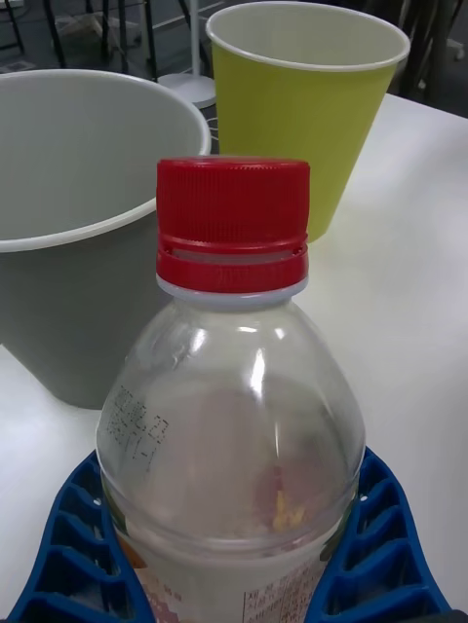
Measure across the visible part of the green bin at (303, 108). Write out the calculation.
Real size ≈ 18.2 cm
Edge pixels: (214, 69), (365, 139)
Apparent size = √((365 - 214)² + (139 - 69)²) = 166 px
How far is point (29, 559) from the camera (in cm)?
28.4
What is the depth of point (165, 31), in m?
3.323
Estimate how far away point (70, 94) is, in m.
0.306
